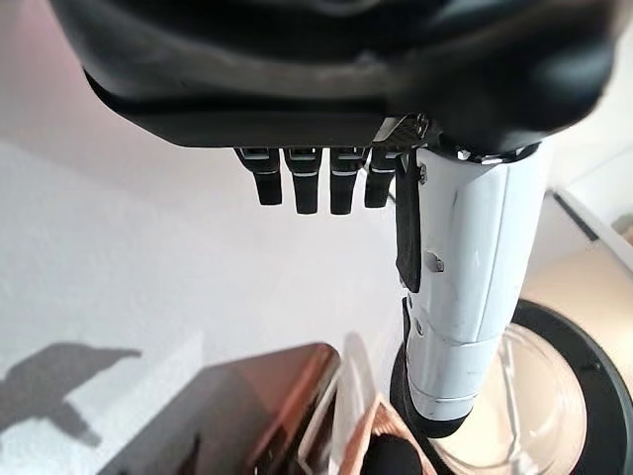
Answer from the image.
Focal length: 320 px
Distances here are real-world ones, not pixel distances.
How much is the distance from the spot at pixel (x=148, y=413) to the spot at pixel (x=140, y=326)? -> 15.2cm
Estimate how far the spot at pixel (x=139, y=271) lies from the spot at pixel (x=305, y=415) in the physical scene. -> 44.4cm
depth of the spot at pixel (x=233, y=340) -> 73.6cm
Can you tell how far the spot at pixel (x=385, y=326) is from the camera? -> 124.9cm
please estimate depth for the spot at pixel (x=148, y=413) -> 55.7cm
